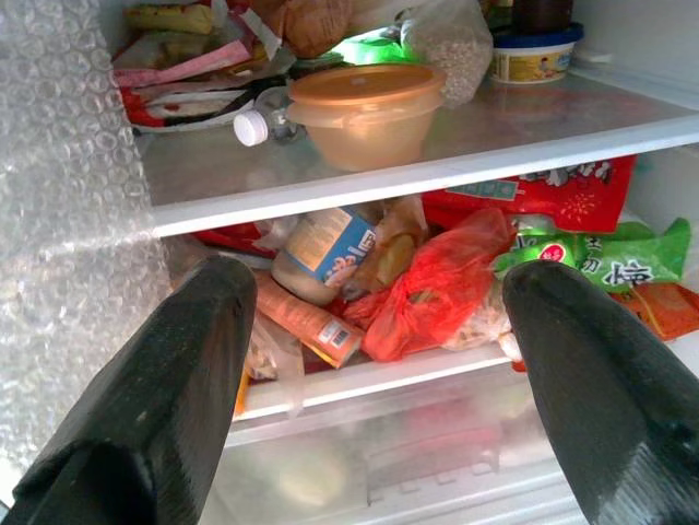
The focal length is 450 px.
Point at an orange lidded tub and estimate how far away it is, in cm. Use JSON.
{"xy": [365, 105], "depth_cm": 30.9}
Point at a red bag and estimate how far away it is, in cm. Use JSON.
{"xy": [437, 290], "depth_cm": 44.7}
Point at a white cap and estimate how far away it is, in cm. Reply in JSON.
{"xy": [257, 126], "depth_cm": 38.0}
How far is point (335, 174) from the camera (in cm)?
34.8
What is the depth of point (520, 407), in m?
0.546
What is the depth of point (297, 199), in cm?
31.8
